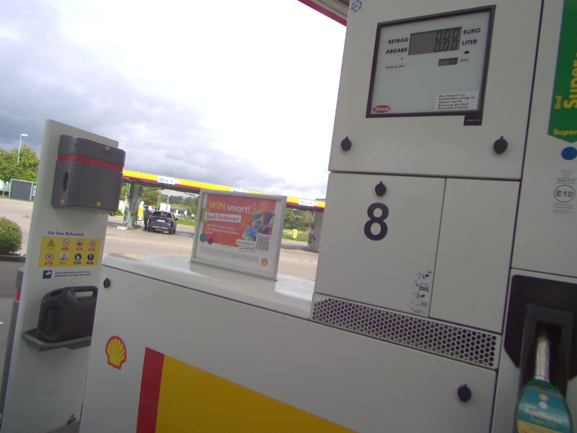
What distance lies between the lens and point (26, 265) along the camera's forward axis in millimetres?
7608

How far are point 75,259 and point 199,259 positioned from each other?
4837 mm

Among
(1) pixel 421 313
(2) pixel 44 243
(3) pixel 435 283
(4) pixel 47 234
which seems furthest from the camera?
(3) pixel 435 283

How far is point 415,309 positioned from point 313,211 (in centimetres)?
2222

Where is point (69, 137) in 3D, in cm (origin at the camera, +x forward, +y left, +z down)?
(201, 123, -43)

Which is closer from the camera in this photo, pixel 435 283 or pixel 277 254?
pixel 435 283

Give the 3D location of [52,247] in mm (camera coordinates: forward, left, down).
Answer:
(11975, 7978, 1019)

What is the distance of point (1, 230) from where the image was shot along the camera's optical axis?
7.91 metres

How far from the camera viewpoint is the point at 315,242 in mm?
29524

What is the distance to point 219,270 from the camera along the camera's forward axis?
12.4 meters

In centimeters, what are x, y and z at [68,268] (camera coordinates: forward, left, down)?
(788, 490, 112)

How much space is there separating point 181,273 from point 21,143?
49.1 meters

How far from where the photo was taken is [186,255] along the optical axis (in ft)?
49.8

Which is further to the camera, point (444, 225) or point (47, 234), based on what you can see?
point (444, 225)

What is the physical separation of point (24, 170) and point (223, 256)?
152 feet

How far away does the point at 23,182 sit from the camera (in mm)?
43897

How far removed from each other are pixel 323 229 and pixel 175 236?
441 inches

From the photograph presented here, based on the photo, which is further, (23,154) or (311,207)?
(23,154)

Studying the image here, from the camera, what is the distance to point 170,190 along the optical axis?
29.4 m

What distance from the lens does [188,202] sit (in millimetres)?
1373

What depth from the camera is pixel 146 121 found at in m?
2.06

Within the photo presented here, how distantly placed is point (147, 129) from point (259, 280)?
9641 millimetres

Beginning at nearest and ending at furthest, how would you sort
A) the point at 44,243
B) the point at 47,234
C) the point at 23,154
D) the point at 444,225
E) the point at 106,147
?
1. the point at 106,147
2. the point at 44,243
3. the point at 47,234
4. the point at 444,225
5. the point at 23,154
